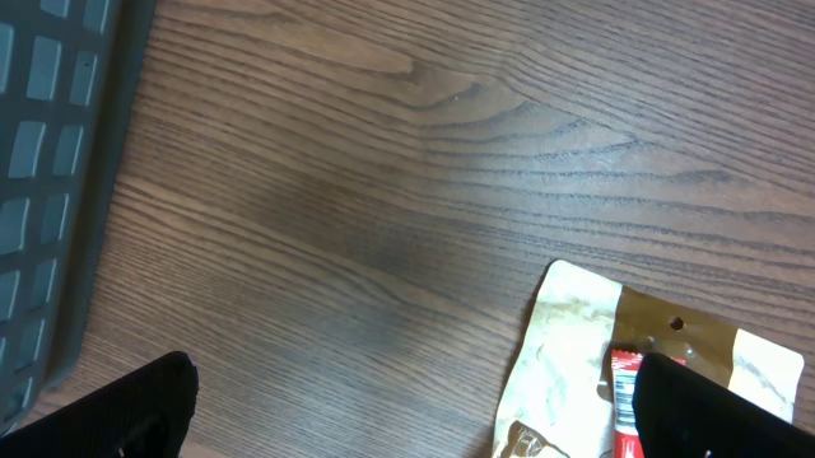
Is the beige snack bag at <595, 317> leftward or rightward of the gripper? Right.
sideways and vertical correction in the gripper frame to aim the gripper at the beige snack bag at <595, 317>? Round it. Right: 4 inches, then down: 3 inches.
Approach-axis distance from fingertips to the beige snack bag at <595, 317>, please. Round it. 5 inches.
